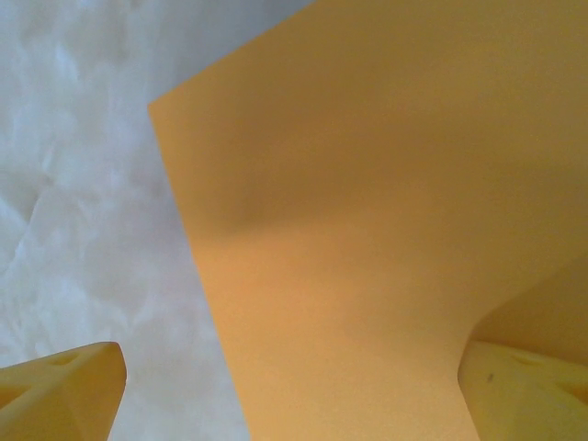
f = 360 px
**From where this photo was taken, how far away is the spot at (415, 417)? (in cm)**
9.8 cm.

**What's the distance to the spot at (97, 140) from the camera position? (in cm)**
14.2 cm.

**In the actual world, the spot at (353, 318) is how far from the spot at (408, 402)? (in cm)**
2.7 cm.

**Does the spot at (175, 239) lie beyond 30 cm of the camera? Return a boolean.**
False

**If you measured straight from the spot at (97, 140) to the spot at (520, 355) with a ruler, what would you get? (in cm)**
15.6 cm.

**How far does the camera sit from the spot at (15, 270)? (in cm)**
18.6 cm.

